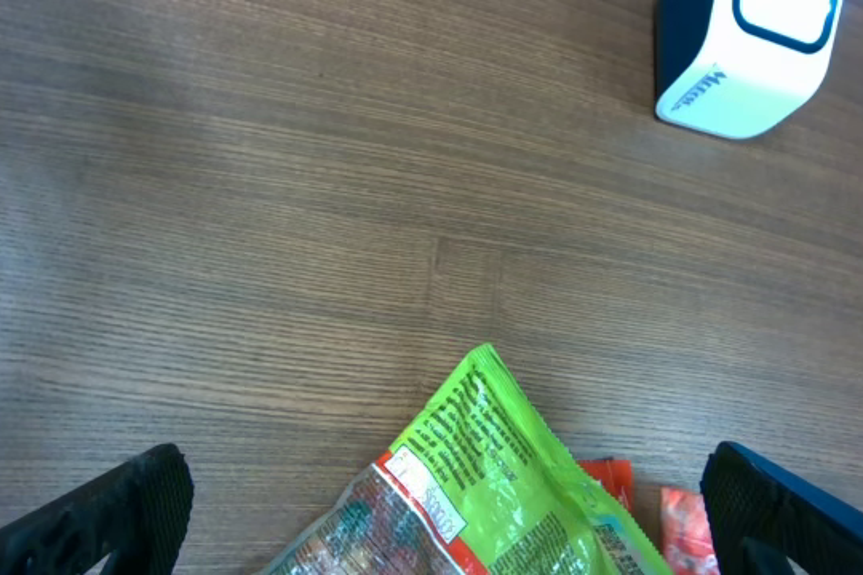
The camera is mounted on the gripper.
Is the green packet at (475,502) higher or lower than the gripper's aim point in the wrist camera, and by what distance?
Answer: Target offset 11.1 cm down.
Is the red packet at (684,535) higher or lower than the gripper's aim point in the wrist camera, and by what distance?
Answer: Target offset 15.1 cm down.
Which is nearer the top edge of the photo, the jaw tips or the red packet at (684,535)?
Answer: The jaw tips are closer to the top edge than the red packet at (684,535).
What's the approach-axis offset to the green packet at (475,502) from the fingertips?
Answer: 9.2 cm in the pointing direction.
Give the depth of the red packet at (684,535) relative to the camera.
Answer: 25.6 cm.
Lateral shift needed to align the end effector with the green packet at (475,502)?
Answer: For the green packet at (475,502): 1.1 cm to the right.
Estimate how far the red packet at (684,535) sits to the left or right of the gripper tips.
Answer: It's 11.7 cm to the right.
